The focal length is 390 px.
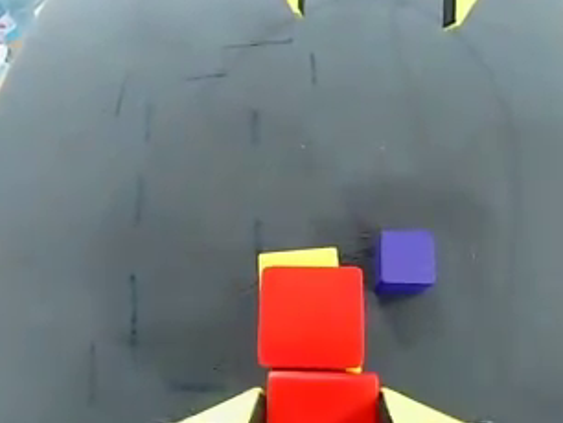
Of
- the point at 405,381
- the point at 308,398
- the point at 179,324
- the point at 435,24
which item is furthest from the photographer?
the point at 435,24

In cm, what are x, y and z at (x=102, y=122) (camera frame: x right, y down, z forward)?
(-15.2, -7.7, 29.8)

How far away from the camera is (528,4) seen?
0.335m

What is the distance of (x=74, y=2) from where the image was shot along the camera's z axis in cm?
38.8

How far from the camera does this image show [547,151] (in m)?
0.258

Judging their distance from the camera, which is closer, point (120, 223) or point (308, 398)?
point (308, 398)

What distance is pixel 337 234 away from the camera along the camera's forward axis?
0.243 metres

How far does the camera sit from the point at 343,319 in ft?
0.350

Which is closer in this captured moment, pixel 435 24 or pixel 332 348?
pixel 332 348

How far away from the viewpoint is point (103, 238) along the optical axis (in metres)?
0.256

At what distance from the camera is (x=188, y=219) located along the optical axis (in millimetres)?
255

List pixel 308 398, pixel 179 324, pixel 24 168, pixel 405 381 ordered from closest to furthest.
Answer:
pixel 308 398 → pixel 405 381 → pixel 179 324 → pixel 24 168

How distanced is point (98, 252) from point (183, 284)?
0.232 ft

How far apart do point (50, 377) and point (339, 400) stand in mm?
227

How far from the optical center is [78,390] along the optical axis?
214mm

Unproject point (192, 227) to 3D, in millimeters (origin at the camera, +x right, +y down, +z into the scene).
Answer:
(-59, 10, 253)

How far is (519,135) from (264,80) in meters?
0.210

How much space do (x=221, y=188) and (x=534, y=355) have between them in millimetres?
239

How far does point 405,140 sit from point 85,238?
242 mm

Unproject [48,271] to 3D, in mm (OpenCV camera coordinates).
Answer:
(-175, 40, 249)

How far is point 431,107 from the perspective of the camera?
0.278 meters

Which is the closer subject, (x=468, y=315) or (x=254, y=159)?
(x=468, y=315)

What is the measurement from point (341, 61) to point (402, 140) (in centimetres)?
8.9
